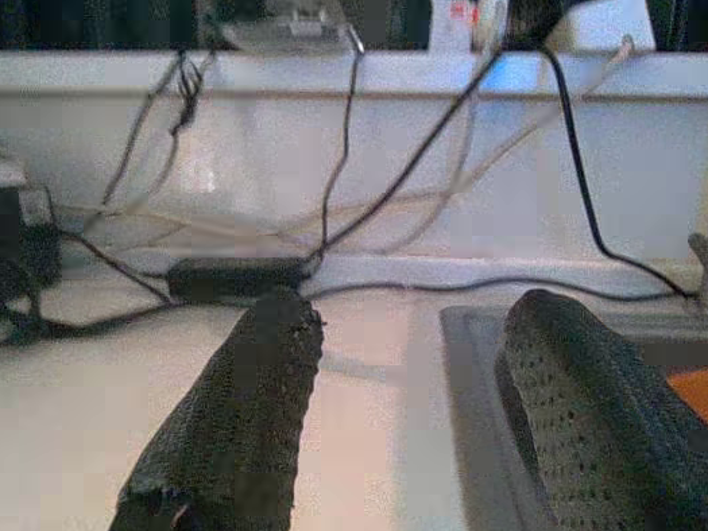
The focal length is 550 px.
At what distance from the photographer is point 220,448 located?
6.3 cm

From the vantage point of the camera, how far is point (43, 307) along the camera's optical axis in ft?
1.662

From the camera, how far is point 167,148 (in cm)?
57.2

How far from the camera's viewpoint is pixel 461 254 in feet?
1.876

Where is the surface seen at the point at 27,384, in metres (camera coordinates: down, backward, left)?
(0.080, -0.365, 0.218)

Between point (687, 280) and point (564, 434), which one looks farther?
point (687, 280)

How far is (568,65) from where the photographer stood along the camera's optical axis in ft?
1.618

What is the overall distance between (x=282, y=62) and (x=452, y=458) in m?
0.405

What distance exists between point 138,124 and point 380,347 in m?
0.347

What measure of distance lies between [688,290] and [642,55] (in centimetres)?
22.8

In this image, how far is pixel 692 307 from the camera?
0.507m

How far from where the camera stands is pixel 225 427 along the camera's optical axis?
65mm

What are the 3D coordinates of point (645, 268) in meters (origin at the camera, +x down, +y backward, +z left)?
(0.004, -0.516, -0.281)

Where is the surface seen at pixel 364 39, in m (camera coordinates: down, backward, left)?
(-0.236, -0.576, -0.011)

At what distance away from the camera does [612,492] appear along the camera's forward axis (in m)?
0.062

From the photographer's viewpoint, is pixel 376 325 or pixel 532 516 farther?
pixel 376 325

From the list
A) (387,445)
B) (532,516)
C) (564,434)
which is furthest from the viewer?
(387,445)

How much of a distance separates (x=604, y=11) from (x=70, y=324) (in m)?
0.519

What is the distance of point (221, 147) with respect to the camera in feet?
1.869

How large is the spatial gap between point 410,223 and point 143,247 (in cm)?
28.8

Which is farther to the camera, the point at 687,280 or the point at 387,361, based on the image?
the point at 687,280

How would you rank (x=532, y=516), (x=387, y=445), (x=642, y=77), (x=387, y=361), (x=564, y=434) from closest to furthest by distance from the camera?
(x=564, y=434)
(x=532, y=516)
(x=387, y=445)
(x=387, y=361)
(x=642, y=77)
